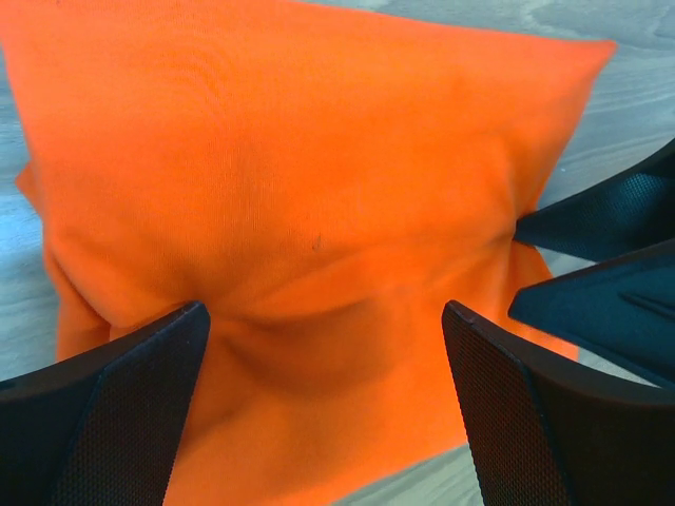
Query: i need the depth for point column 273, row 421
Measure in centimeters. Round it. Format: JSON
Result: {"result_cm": 15}
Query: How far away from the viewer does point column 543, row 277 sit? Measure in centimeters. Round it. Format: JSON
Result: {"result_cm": 23}
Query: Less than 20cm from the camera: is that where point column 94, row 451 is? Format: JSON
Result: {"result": true}
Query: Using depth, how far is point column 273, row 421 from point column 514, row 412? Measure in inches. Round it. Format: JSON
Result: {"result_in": 4}
